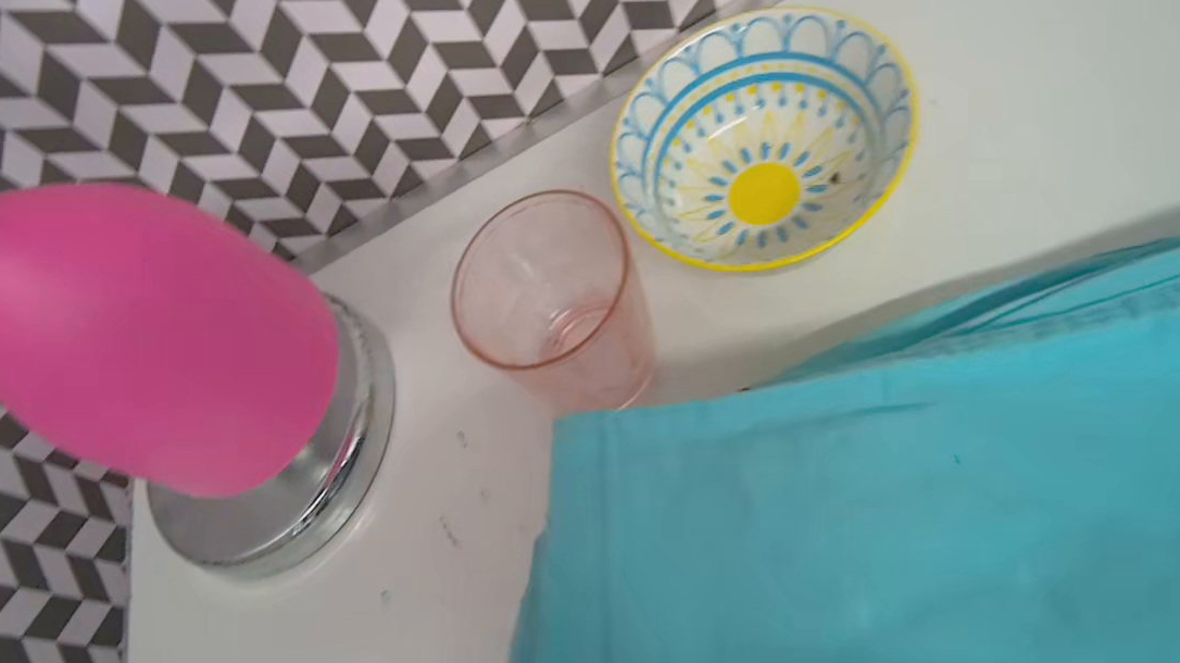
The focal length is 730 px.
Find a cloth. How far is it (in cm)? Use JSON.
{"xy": [1109, 514], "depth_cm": 24.2}
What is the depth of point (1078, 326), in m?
0.267
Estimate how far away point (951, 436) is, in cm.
27.0
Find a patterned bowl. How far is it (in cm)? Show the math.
Position in the image: (768, 121)
Edges: (725, 21), (803, 257)
Span in pixels = √((803 - 725)² + (257 - 21)²) = 249 px
Real span ≈ 11.0 cm
Depth = focal length × real span / span in pixels = 730 × 11.0 / 249 = 32.2 cm
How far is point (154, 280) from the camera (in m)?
0.203
